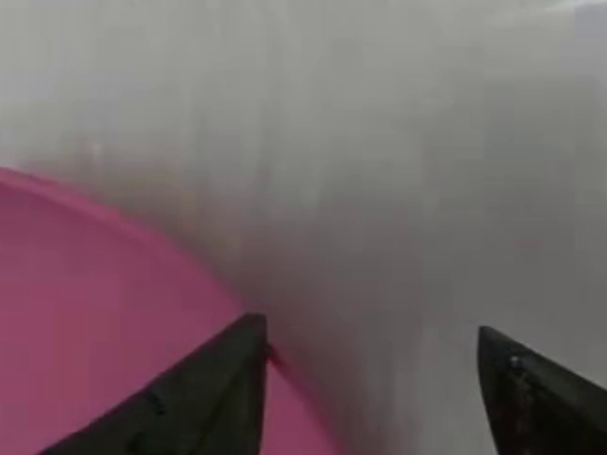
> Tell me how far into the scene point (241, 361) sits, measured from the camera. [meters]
About 0.085 meters
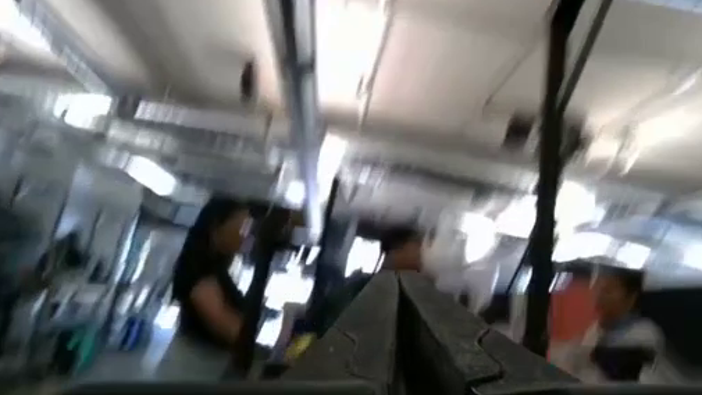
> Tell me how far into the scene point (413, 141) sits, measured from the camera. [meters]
About 3.787 meters
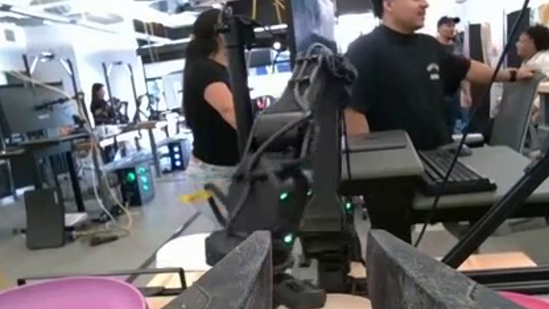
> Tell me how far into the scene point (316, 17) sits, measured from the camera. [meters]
About 1.037 meters
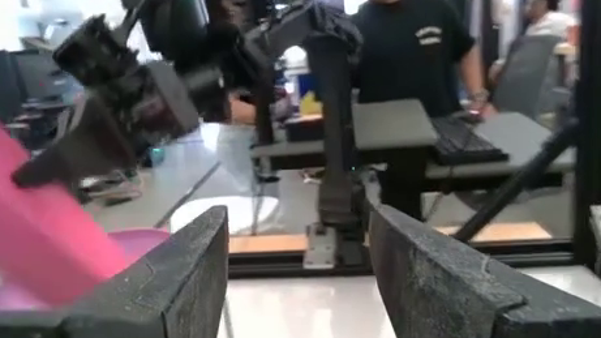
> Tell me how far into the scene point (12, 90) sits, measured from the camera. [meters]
About 3.472 meters
